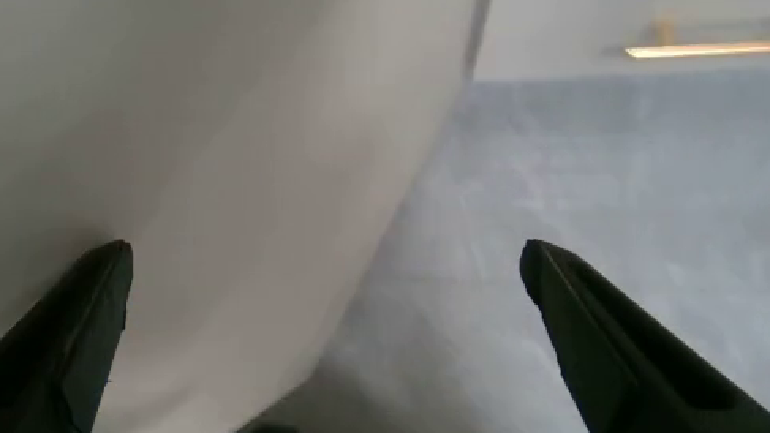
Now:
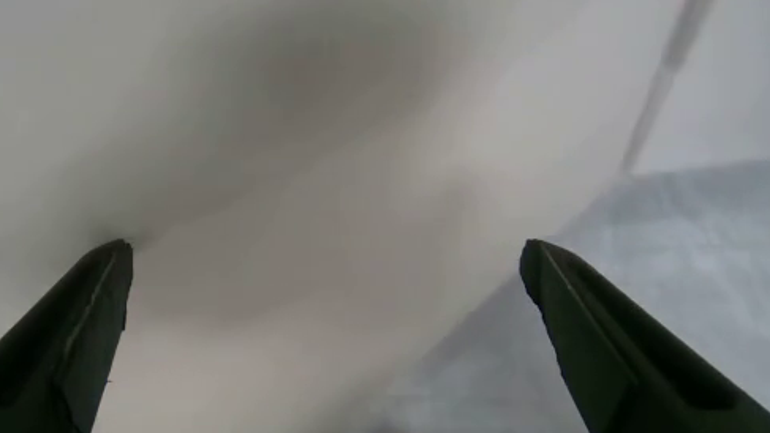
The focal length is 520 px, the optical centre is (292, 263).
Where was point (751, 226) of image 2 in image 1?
[550, 143]
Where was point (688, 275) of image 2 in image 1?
[502, 179]
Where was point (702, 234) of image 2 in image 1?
[516, 147]
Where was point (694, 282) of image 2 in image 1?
[506, 185]
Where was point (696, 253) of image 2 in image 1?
[510, 162]
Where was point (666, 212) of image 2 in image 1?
[493, 127]
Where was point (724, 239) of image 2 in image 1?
[531, 152]
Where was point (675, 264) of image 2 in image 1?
[495, 170]
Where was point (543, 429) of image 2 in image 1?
[381, 299]
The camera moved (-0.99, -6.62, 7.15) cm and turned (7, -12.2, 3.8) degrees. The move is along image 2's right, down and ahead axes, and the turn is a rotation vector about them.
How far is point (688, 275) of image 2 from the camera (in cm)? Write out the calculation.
Same point in image 1: (502, 179)
Lens distortion: small
Without the rotation = (502, 179) rotated by (-7, 12.2, -3.8) degrees = (636, 218)
Shift in y = 218 - 275 = -57 px
Pixels from centre = 218 - 263 = -45 px
Depth = (focal length * move down - pixels from centre * move ahead) / shift = (520 * (-6.62) - (-45) * 7.15) / (-57) = (-3442.4 - (-321.75)) / (-57) = -3120.65 / (-57) = 54.7 cm
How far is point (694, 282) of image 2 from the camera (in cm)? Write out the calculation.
Same point in image 1: (506, 185)
Lens distortion: small
Without the rotation = (506, 185) rotated by (-7, 12.2, -3.8) degrees = (642, 224)
Shift in y = 224 - 282 = -58 px
Pixels from centre = 224 - 263 = -39 px
Depth = (focal length * move down - pixels from centre * move ahead) / shift = (520 * (-6.62) - (-39) * 7.15) / (-58) = (-3442.4 - (-278.85)) / (-58) = -3163.55 / (-58) = 54.5 cm
